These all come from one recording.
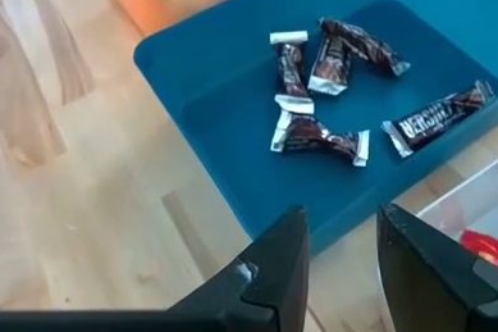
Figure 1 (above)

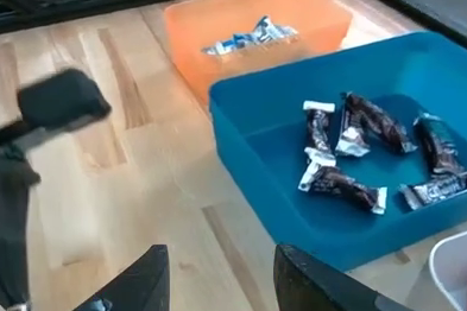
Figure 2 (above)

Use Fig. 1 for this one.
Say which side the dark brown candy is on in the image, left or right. right
